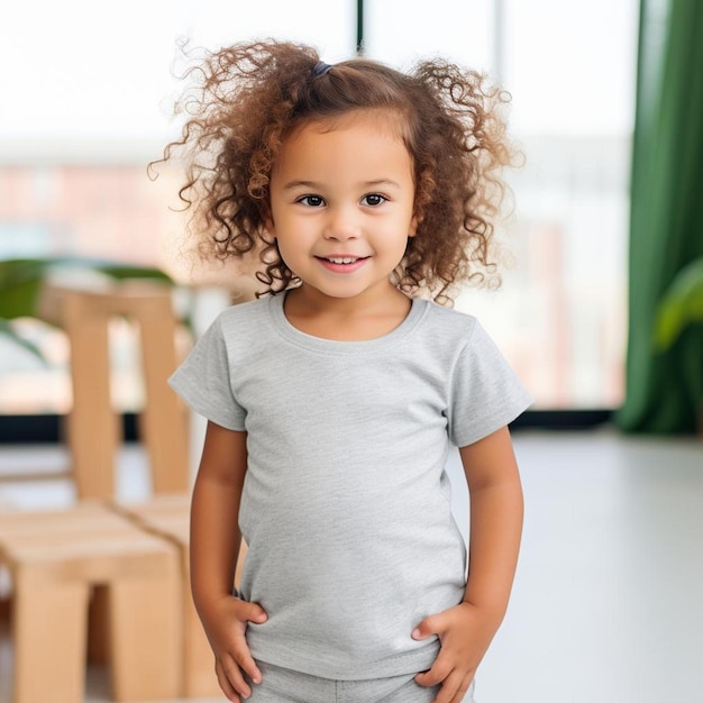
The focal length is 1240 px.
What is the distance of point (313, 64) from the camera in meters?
1.01

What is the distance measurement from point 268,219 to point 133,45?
3.56 metres

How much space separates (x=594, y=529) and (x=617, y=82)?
2157 mm

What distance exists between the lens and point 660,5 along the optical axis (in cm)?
435

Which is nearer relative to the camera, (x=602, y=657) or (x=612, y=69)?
(x=602, y=657)

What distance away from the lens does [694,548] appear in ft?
9.47

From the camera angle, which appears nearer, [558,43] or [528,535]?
[528,535]

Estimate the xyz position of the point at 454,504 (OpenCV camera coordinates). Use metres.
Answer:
(0.27, 0.40, 3.22)

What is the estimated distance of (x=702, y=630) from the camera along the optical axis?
7.50 feet

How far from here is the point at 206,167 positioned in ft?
3.54

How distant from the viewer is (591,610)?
2.40 metres

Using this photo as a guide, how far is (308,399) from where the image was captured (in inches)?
38.1

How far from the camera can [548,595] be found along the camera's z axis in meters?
2.50

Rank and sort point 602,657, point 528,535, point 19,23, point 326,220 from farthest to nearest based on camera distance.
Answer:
1. point 19,23
2. point 528,535
3. point 602,657
4. point 326,220

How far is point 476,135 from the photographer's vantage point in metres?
1.06

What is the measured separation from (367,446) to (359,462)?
0.05 ft

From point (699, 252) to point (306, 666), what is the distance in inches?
152

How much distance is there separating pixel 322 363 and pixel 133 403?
375cm

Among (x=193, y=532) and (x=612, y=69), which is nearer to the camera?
(x=193, y=532)

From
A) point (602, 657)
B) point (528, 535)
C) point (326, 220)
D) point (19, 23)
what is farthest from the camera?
point (19, 23)

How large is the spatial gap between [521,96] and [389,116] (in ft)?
12.2

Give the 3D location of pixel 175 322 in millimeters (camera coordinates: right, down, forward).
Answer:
(-313, -51, 2205)

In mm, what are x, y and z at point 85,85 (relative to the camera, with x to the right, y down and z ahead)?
(-947, -947, 4418)
